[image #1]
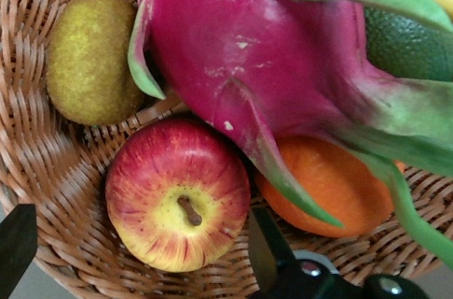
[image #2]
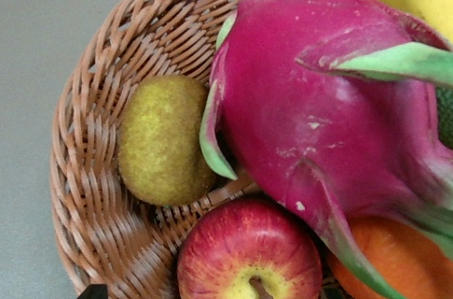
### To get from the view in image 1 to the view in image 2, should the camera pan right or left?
left

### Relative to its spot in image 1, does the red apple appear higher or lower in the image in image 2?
lower

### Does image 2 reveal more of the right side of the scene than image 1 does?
no

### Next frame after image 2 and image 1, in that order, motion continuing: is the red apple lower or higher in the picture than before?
higher

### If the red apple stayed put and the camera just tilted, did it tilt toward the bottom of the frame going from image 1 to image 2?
no

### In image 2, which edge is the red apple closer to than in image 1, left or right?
right

